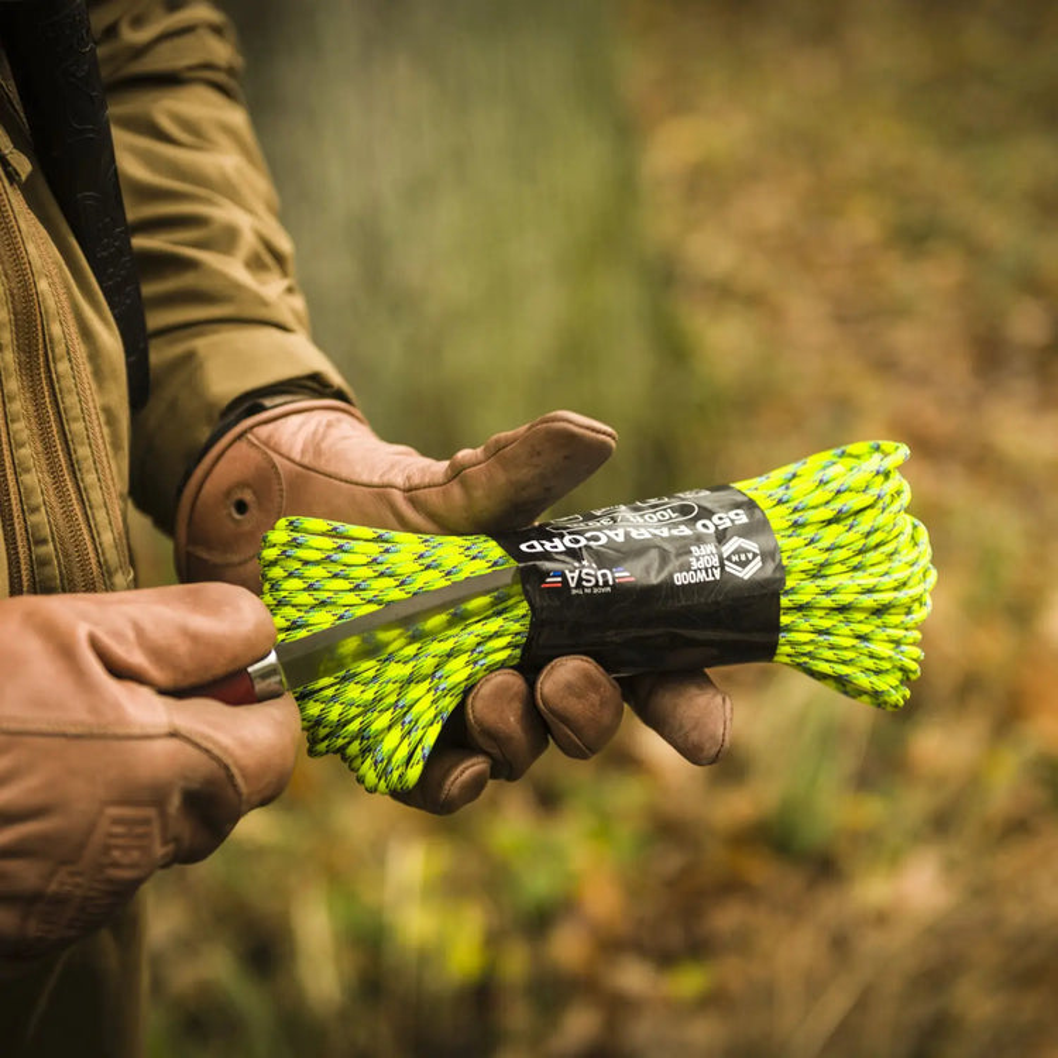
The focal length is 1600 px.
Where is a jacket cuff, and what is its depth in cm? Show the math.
Pixel: (215, 398)
Edge pixels: (130, 469), (296, 333)
Span in the image = √((296 - 130)² + (469 - 333)²) = 215 px
True span ≈ 8.1 cm
Distance from the camera = focal length × true span / span in the image = 1600 × 8.1 / 215 = 60.3 cm
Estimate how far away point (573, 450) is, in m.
0.531
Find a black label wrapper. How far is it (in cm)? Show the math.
Pixel: (653, 584)
Edge pixels: (524, 590), (783, 579)
Span in the image = √((783 - 524)² + (590 - 579)²) = 259 px
True span ≈ 8.9 cm
Distance from the camera = focal length × true span / span in the image = 1600 × 8.9 / 259 = 55.0 cm
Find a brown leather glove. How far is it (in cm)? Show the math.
Pixel: (438, 502)
Edge pixels: (239, 426), (713, 761)
Span in the image = √((713 - 239)² + (761 - 426)²) = 580 px
True span ≈ 20.2 cm
Distance from the camera = focal length × true span / span in the image = 1600 × 20.2 / 580 = 55.7 cm
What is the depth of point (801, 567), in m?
0.554
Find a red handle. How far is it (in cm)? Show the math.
Pixel: (243, 684)
Edge pixels: (178, 697), (282, 676)
Span in the image = √((282 - 178)² + (697 - 676)²) = 106 px
True span ≈ 3.4 cm
Distance from the camera = focal length × true span / span in the image = 1600 × 3.4 / 106 = 51.3 cm
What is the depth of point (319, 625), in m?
0.541
